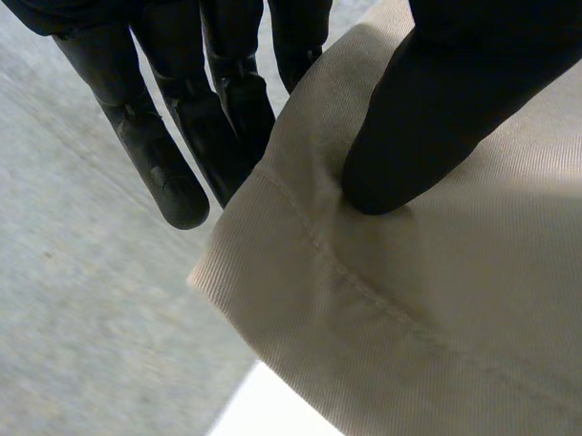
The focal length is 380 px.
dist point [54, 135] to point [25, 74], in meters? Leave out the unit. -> 0.094
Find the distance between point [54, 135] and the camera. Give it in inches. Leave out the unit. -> 20.0
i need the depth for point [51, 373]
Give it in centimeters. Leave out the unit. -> 45.8
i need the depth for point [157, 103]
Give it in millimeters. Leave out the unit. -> 569
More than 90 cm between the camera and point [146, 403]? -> no
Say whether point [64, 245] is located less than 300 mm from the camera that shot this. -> no
